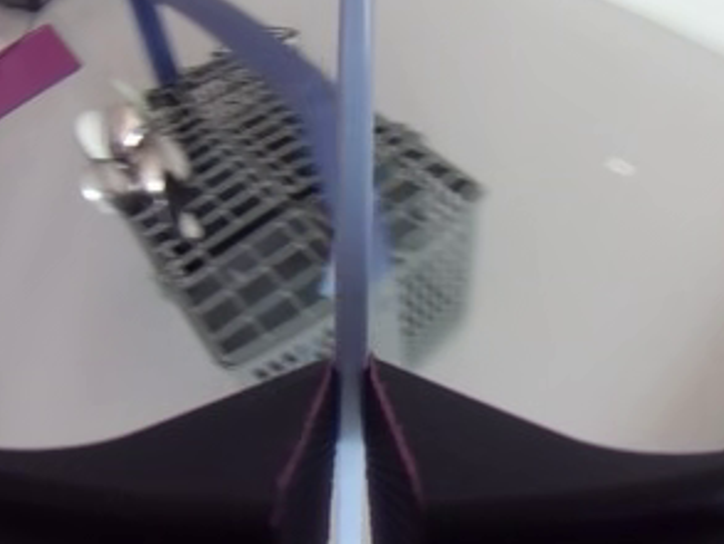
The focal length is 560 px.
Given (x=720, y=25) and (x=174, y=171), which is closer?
(x=174, y=171)

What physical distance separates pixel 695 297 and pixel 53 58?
0.813 m

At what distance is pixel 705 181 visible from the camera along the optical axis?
1.336 ft

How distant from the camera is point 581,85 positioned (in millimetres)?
498

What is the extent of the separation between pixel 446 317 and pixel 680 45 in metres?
0.470

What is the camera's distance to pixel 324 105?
174 mm

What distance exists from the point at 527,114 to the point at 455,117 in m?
0.066

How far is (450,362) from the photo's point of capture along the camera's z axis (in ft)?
1.123

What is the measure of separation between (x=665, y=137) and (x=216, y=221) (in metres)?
0.398

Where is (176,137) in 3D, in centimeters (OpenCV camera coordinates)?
(-11.0, -7.8, 31.3)

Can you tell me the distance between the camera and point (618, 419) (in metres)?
0.304

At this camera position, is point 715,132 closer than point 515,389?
No

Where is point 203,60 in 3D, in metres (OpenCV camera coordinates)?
(-0.184, -0.242, 0.599)

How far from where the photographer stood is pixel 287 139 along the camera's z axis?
0.988ft

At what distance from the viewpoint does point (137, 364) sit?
0.363 m

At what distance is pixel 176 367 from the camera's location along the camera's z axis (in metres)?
0.359

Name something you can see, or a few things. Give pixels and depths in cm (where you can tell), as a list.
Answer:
- thin blue stick (359, 55)
- grey basket (310, 216): 26.1 cm

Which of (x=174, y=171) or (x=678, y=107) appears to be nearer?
(x=174, y=171)
